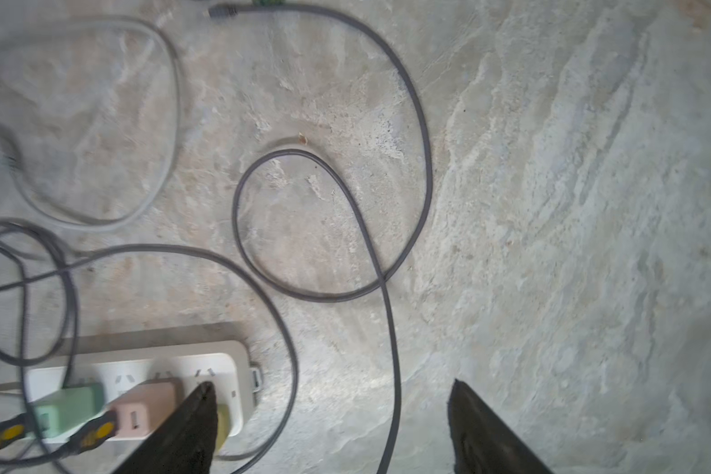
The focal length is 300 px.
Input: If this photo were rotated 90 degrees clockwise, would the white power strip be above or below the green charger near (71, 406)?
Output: below
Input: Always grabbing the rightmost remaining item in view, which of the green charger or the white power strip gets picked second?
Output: the green charger
